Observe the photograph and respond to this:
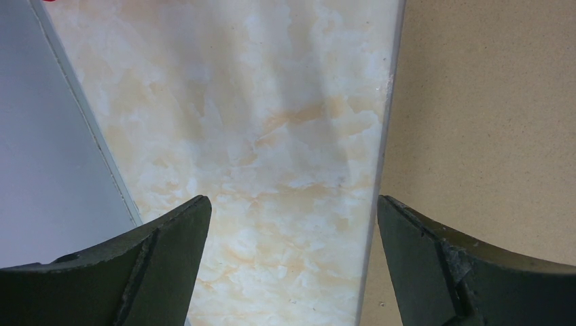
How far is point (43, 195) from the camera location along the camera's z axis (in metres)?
0.21

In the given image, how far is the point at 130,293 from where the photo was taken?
0.252ft

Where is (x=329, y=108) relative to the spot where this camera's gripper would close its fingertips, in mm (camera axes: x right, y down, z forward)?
(22, -51, 23)

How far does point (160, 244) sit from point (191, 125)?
0.378ft

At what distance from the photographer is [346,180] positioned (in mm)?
187

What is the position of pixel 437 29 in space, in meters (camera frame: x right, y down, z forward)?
(0.073, -0.067, 0.147)

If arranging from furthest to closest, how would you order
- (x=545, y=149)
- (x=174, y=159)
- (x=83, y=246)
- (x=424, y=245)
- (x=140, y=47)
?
(x=83, y=246)
(x=174, y=159)
(x=140, y=47)
(x=545, y=149)
(x=424, y=245)

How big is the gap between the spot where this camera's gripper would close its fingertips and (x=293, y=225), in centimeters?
6.3

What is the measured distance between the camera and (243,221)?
214 mm

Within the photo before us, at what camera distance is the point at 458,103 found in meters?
0.16

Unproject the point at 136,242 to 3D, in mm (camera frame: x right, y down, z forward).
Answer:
(-45, 23, 85)

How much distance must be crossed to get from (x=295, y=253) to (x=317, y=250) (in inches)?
0.65

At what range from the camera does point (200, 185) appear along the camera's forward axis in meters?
0.21

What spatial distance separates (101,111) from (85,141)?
0.102 ft

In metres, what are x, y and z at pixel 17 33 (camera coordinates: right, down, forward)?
(-0.183, -0.086, 0.193)

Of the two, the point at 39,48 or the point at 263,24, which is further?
the point at 39,48

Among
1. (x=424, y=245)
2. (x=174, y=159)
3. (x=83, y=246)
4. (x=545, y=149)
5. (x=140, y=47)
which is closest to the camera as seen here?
(x=424, y=245)

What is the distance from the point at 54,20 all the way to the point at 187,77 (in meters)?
0.10

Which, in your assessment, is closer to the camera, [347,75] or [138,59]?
[347,75]

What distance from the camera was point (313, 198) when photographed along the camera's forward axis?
7.71 inches

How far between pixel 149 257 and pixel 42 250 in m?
0.18

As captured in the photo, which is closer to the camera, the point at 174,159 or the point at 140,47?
the point at 140,47

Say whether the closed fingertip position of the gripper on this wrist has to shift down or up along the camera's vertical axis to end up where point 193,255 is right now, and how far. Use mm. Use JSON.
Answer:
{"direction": "down", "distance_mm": 20}

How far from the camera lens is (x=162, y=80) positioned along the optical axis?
18.7 cm

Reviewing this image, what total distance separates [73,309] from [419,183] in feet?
0.56

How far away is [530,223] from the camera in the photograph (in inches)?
6.79

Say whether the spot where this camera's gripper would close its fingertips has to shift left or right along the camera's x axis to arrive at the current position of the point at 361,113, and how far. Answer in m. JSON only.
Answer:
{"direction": "right", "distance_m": 0.039}
